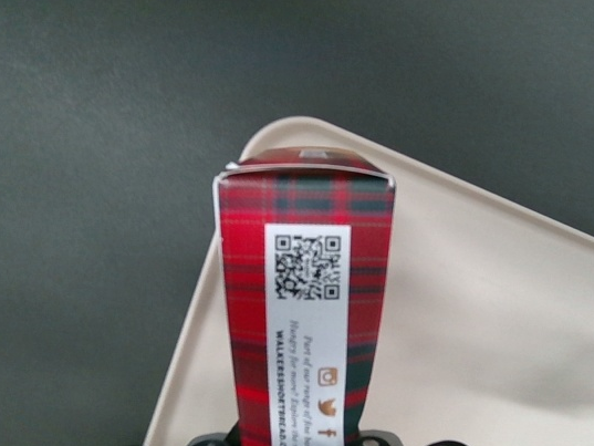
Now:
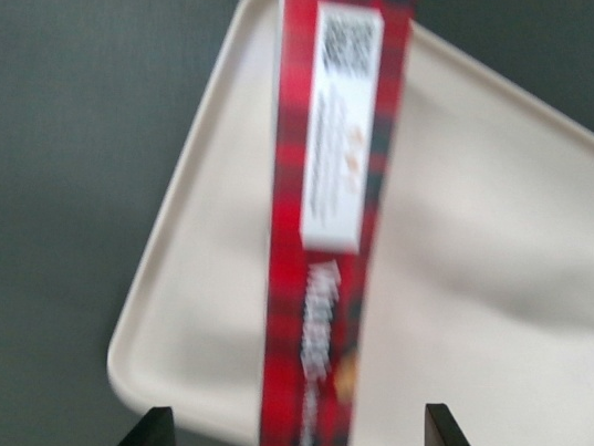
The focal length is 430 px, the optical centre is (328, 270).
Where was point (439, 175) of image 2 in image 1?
[440, 280]
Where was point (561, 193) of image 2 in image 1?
[554, 282]
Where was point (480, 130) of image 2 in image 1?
[472, 235]
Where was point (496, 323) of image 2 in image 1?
[513, 413]
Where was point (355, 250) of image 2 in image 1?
moved
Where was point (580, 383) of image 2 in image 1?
out of view
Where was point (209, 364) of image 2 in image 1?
out of view
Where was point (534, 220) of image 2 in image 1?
[534, 310]
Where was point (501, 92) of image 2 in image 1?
[486, 200]
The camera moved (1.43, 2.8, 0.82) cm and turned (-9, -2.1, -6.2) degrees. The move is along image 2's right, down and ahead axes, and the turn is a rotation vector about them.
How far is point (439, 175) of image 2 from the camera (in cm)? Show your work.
In image 1: (440, 280)
Lens distortion: small
Corrected for the turn = (440, 280) rotated by (9, 2.1, 6.2) degrees = (460, 225)
Disparity in y = 225 - 175 = 50 px
Pixels from centre = 225 - 270 = -45 px
Depth = (focal length · move down - pixels from centre · move ahead) / disparity = (430 · 2.8 - (-45) · 0.82) / 50 = (1204 - (-36.9)) / 50 = 1240.9 / 50 = 24.8 cm
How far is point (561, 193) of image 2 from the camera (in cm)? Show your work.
In image 1: (554, 282)
Lens distortion: small
Corrected for the turn = (554, 282) rotated by (9, 2.1, 6.2) degrees = (576, 240)
Disparity in y = 240 - 193 = 47 px
Pixels from centre = 240 - 270 = -30 px
Depth = (focal length · move down - pixels from centre · move ahead) / disparity = (430 · 2.8 - (-30) · 0.82) / 47 = (1204 - (-24.6)) / 47 = 1228.6 / 47 = 26.1 cm
